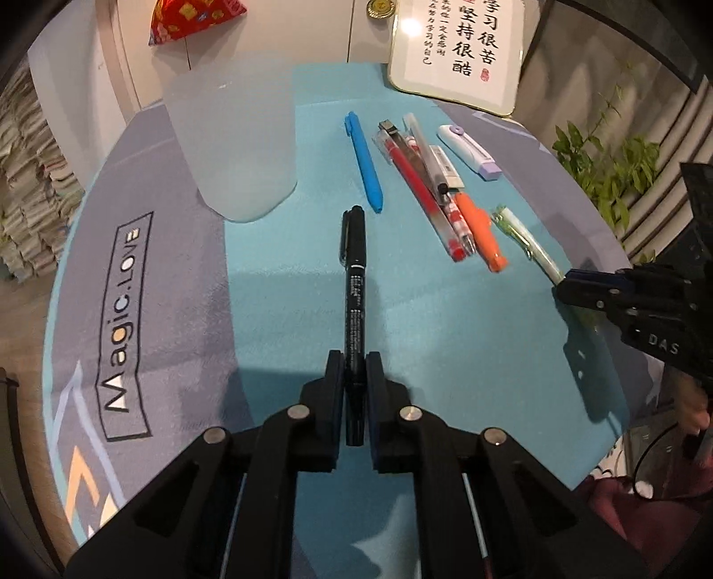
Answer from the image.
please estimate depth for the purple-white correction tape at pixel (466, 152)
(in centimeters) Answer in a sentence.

The purple-white correction tape at pixel (466, 152) lies at roughly 21.5 centimetres from the camera.

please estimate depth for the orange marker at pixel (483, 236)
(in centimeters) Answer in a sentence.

The orange marker at pixel (483, 236) lies at roughly 16.6 centimetres from the camera.

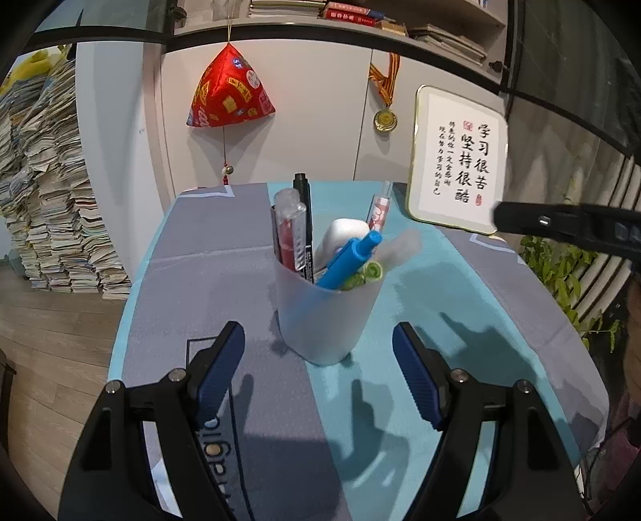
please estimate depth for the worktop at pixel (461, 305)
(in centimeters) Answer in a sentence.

The worktop at pixel (461, 305) lies at roughly 24.8 centimetres from the camera.

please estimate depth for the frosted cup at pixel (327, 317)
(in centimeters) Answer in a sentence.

The frosted cup at pixel (327, 317) lies at roughly 14.1 centimetres from the camera.

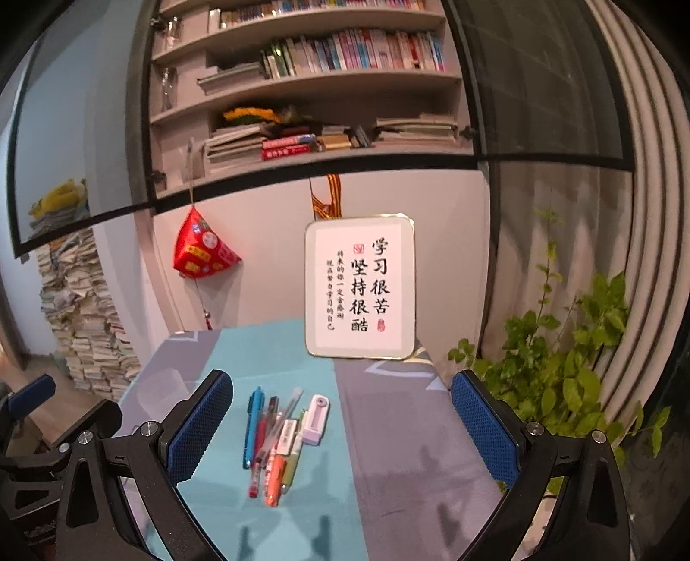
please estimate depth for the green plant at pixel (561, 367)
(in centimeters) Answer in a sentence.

The green plant at pixel (561, 367) lies at roughly 43.1 centimetres from the camera.

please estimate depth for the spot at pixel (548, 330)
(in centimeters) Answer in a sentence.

The spot at pixel (548, 330) lies at roughly 46.6 centimetres from the camera.

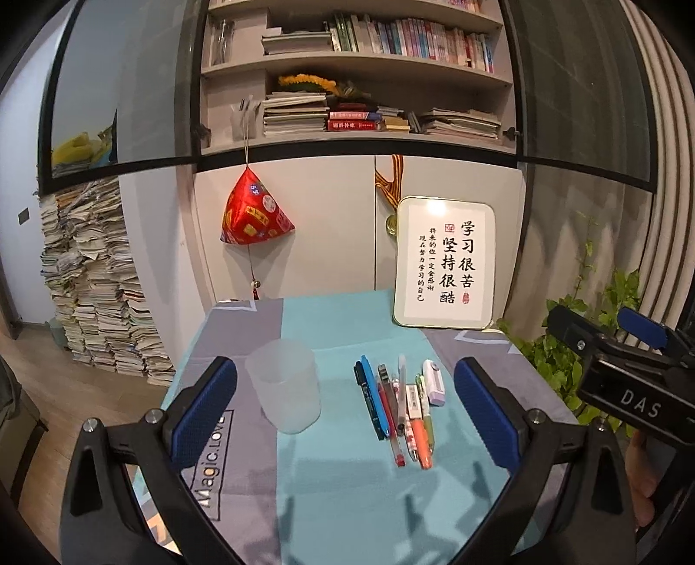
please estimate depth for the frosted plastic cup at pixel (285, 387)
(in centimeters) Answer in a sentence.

The frosted plastic cup at pixel (285, 387) lies at roughly 24.4 centimetres from the camera.

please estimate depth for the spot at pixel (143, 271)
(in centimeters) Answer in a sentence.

The spot at pixel (143, 271) lies at roughly 65.8 centimetres from the camera.

